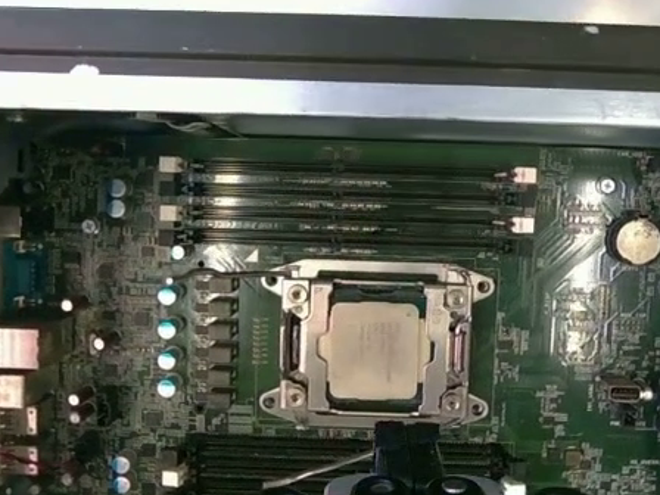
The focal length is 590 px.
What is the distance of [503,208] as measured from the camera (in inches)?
9.83

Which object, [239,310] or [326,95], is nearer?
[326,95]

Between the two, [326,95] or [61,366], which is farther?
[61,366]

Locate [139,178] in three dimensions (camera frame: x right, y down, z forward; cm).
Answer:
(-8.4, -3.1, 26.4)

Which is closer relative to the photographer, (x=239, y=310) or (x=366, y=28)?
(x=366, y=28)

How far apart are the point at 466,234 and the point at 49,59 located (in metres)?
0.184

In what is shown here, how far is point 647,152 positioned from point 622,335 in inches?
3.23

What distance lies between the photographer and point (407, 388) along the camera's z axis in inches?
10.08

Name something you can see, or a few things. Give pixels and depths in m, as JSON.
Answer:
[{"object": "thin silvery rod", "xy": [318, 469], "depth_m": 0.265}, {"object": "cpu cover", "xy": [295, 349], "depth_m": 0.261}, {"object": "green motherboard", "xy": [563, 349], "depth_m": 0.258}]

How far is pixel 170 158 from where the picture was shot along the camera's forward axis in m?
0.243

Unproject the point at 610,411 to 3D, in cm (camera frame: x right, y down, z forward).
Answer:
(12.7, 7.5, 25.9)

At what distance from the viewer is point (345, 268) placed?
25.9 centimetres

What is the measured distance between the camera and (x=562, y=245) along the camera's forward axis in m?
0.253

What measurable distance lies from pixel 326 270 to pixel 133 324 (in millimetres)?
91

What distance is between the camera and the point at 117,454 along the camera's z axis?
0.276 meters

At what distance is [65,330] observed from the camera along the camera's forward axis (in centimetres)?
26.6

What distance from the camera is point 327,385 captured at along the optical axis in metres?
0.261

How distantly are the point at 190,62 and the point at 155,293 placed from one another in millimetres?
177
